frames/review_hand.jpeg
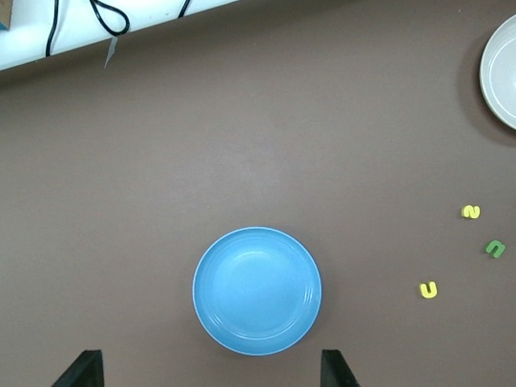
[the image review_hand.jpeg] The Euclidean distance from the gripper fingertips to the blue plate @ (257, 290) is 421 millimetres.
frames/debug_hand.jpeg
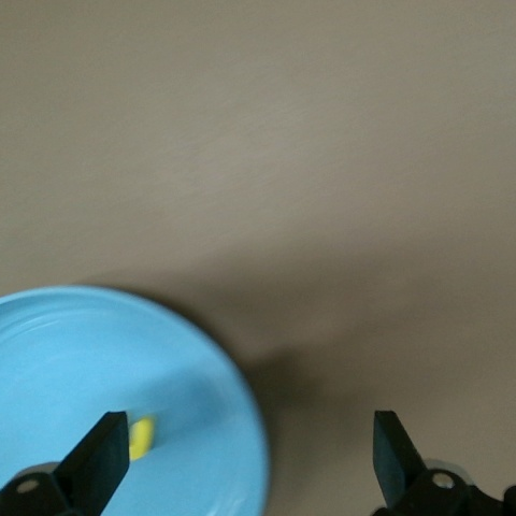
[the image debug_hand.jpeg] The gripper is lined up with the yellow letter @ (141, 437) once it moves 65 millimetres to the left and 40 millimetres down.
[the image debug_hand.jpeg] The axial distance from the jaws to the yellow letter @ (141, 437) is 60 millimetres.
